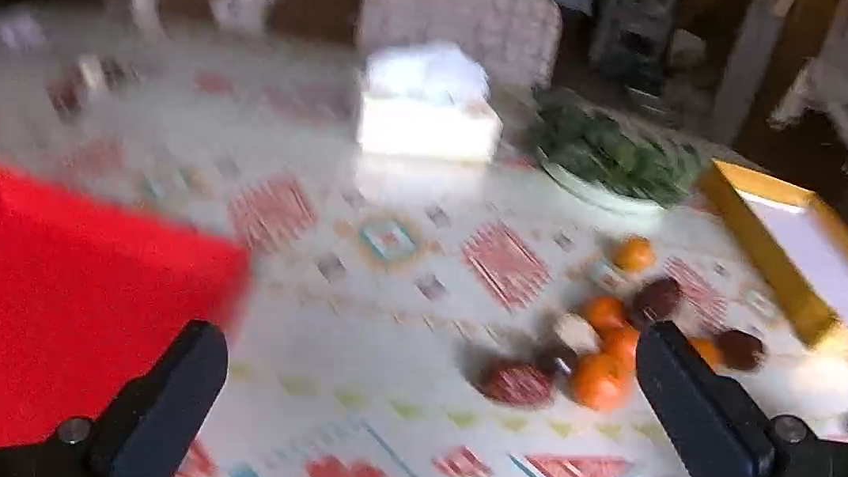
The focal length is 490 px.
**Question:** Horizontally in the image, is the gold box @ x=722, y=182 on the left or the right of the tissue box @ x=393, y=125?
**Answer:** right

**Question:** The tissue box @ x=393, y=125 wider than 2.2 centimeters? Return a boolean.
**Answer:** True

